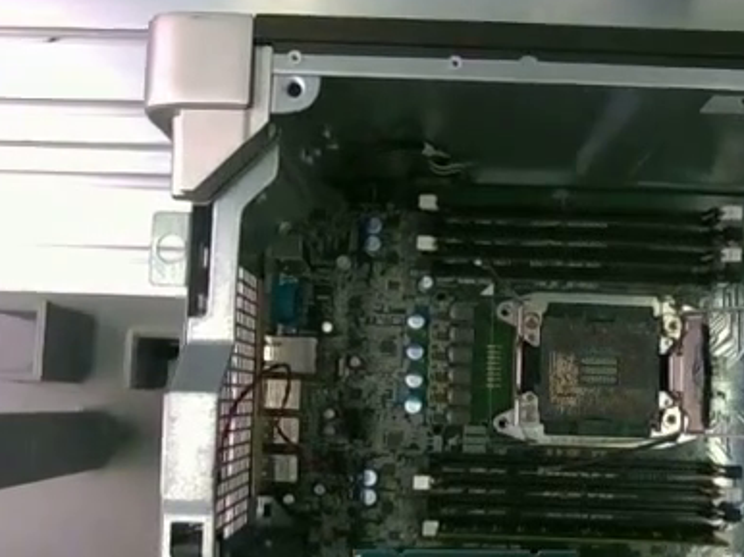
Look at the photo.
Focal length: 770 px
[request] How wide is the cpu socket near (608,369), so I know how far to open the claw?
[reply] Somewhere near 96 mm.
